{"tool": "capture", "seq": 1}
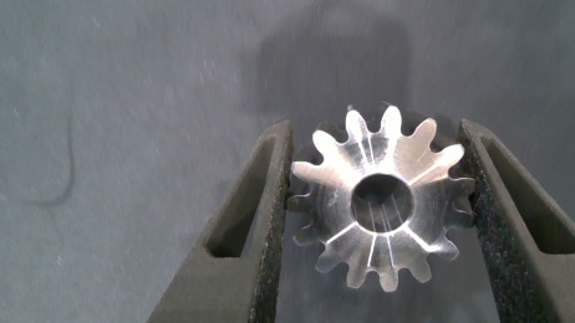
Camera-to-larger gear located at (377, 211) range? 10.8 cm
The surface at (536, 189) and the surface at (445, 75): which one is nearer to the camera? The surface at (536, 189)
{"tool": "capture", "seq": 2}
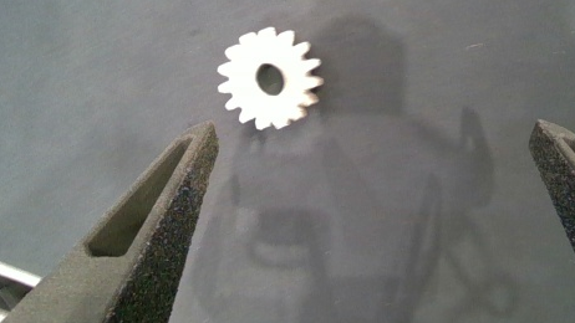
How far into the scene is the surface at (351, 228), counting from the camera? 21.4 cm
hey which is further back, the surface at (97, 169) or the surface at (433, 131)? The surface at (97, 169)
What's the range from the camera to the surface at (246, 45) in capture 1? 14.7 cm
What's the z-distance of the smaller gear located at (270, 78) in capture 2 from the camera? 18.1 cm
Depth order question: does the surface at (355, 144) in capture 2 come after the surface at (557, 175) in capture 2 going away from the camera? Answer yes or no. Yes
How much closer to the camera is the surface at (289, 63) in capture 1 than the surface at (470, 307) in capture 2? 7.1 cm
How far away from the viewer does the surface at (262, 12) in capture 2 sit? 19.1 cm
